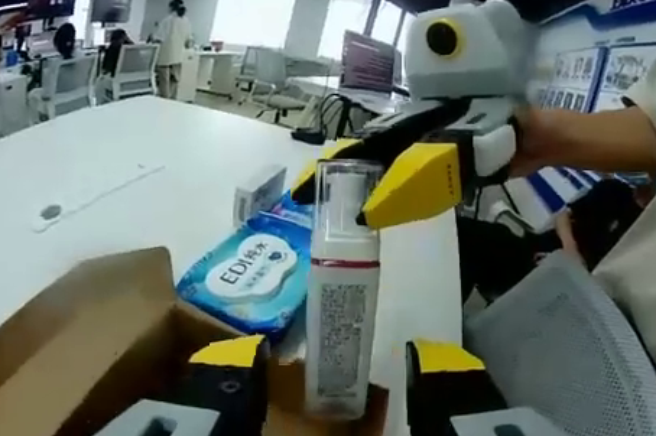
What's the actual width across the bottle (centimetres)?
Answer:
~2.6 centimetres
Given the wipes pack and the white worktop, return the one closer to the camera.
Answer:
The wipes pack
